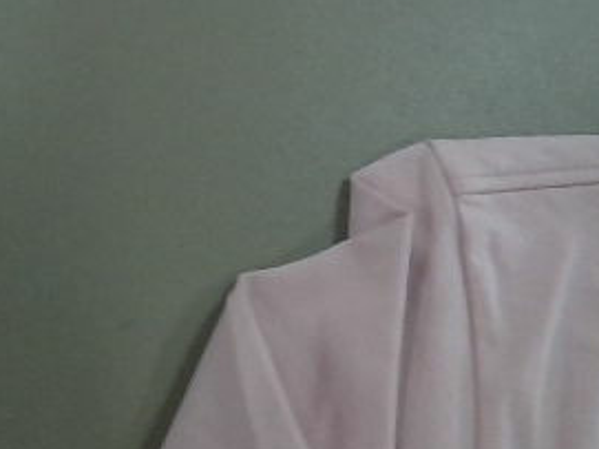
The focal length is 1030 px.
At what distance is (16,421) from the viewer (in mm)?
215

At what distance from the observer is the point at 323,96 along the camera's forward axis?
10.44 inches

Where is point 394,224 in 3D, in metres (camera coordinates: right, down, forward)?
(0.024, 0.000, 0.260)

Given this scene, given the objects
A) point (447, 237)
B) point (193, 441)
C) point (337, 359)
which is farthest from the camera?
point (447, 237)

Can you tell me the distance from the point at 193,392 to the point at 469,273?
0.262ft

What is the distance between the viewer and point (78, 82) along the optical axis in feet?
0.798

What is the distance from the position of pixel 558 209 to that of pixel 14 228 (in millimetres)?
142

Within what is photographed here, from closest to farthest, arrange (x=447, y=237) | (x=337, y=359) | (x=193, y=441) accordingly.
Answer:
(x=193, y=441)
(x=337, y=359)
(x=447, y=237)

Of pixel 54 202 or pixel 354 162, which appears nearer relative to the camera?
pixel 54 202

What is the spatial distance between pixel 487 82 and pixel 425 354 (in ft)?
0.269

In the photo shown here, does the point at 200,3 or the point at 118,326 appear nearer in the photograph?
the point at 118,326

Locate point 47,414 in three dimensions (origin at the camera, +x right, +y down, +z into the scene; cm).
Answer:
(-5.2, 4.0, 21.8)

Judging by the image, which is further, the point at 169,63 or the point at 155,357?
the point at 169,63

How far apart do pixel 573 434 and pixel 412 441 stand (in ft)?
0.152

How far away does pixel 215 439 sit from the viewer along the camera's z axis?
0.729 ft

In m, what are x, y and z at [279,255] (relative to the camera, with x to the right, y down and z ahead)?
(-0.005, 0.007, 0.247)

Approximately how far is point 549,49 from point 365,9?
0.058m

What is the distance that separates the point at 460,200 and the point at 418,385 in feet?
0.172

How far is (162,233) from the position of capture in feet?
0.783

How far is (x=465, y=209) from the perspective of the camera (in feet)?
0.879

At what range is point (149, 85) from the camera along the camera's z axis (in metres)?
0.249

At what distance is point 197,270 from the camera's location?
0.783 ft

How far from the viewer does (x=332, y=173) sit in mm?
259
